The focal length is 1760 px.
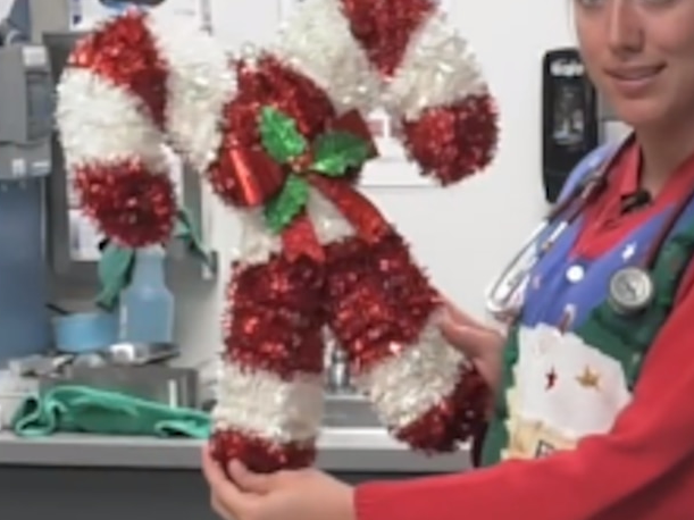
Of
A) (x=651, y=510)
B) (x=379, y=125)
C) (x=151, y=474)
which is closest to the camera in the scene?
(x=651, y=510)

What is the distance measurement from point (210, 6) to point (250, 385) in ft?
5.62

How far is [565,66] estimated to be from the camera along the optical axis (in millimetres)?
2966

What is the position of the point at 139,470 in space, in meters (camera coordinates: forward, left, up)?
(2.72, 0.32, -0.32)

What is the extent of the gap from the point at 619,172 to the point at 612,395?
0.24 meters

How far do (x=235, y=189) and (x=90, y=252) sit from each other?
1768 millimetres

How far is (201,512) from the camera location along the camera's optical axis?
2.72m

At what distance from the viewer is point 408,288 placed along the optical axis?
1.49 meters

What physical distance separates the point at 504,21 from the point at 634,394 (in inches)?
64.7

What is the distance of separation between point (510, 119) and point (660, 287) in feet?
5.12

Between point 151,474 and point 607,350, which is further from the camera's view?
point 151,474

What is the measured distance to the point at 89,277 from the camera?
323 cm

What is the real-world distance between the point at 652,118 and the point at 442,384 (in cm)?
29

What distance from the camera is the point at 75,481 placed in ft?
9.03

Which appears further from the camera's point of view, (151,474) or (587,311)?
(151,474)

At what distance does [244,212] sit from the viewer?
4.84 feet

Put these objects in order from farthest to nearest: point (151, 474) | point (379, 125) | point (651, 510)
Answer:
point (151, 474) → point (379, 125) → point (651, 510)

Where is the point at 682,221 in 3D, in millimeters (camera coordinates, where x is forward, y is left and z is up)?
(1508, -289, 33)

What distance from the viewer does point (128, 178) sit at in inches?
58.0

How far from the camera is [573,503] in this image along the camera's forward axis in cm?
136

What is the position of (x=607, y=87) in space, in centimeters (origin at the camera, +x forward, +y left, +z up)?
(150, -22, 15)

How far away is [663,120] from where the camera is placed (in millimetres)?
1530
